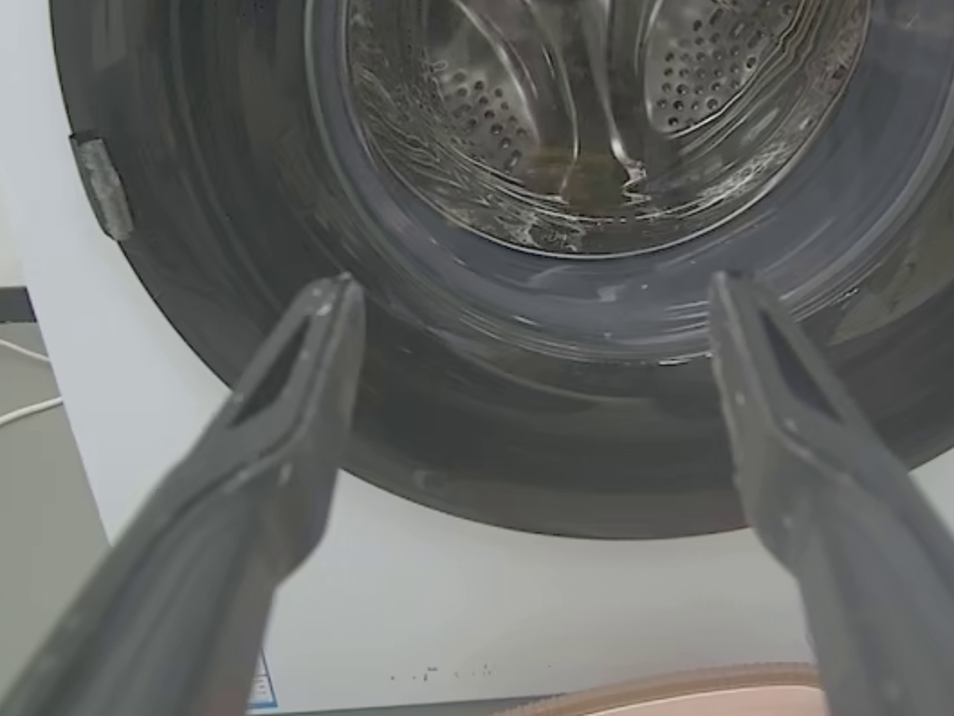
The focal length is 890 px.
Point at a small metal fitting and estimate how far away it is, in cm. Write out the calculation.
Position in the image: (100, 188)
Endpoints: (83, 134), (125, 241)
Span in the image = sqrt((125 - 83)^2 + (241 - 134)^2) = 115 px
Physical span ≈ 4.9 cm
Depth = focal length * physical span / span in the image = 890 * 4.9 / 115 = 37.9 cm
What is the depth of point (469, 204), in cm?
48.0
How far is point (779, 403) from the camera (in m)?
0.077
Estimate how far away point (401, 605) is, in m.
0.568
